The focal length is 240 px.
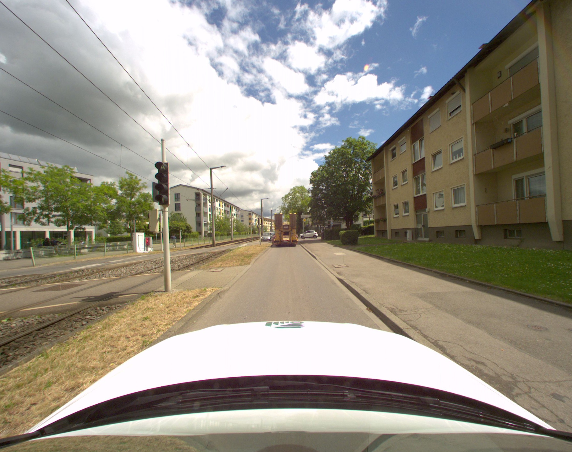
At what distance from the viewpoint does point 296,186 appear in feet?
192

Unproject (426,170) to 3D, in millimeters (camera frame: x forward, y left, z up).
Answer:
(18003, -10488, 4050)

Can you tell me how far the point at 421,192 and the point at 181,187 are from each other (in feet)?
203

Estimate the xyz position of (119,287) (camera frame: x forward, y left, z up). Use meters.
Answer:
(6.79, 4.90, -1.79)

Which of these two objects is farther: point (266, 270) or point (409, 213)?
point (409, 213)

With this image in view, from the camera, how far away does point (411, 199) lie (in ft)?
65.9

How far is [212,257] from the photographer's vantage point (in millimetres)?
14967

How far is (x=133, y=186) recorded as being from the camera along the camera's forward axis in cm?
2846

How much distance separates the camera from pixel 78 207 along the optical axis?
745 inches

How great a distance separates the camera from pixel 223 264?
35.7 ft

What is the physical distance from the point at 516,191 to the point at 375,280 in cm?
1120

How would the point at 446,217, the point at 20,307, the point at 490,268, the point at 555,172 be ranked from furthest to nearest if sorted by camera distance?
the point at 446,217 → the point at 555,172 → the point at 490,268 → the point at 20,307

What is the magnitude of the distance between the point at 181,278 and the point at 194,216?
202ft

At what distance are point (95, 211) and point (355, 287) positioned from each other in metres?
26.4

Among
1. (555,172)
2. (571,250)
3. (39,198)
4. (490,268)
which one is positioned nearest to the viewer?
(490,268)

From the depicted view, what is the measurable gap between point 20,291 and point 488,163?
19516 millimetres

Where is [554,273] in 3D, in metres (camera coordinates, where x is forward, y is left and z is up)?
(5.50, -6.13, -1.07)

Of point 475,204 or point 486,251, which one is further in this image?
point 475,204

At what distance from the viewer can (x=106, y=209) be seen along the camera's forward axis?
21403 millimetres

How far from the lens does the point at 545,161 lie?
952cm

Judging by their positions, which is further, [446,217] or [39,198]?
[39,198]

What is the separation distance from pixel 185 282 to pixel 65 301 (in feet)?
9.10

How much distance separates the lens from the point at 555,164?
9308mm
